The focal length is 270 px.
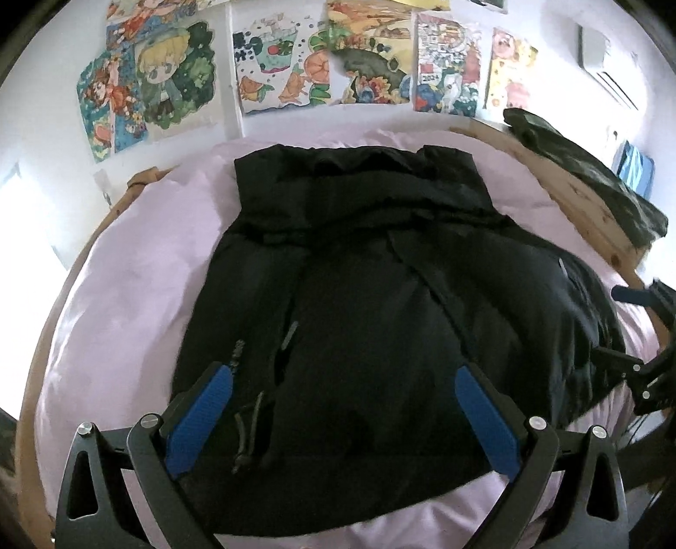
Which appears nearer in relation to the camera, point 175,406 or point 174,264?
point 175,406

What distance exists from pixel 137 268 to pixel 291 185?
0.28 metres

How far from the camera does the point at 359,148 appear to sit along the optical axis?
0.48 meters

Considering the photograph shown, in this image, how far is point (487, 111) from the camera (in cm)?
75.1

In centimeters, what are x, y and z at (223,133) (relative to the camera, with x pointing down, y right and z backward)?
(-42.2, -33.8, -66.1)

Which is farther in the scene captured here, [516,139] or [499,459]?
[516,139]

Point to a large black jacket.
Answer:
(362,290)

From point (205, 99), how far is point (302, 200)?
1.722 feet

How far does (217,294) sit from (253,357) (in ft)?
0.36

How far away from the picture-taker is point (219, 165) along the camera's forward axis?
1.658ft

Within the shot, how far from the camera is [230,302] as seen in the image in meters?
0.27

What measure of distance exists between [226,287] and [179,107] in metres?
0.66

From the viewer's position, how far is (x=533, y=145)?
0.52 meters

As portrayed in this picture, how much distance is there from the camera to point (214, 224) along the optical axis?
0.39 meters

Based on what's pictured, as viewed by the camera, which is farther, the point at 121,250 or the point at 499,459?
the point at 121,250

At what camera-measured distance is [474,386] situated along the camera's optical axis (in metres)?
0.09

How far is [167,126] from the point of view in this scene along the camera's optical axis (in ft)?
1.92

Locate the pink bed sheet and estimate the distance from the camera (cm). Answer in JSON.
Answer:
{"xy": [136, 290], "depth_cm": 26.5}

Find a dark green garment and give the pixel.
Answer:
[591, 173]

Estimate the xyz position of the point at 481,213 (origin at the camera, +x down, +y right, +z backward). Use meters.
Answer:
(-0.114, 0.257, -0.425)
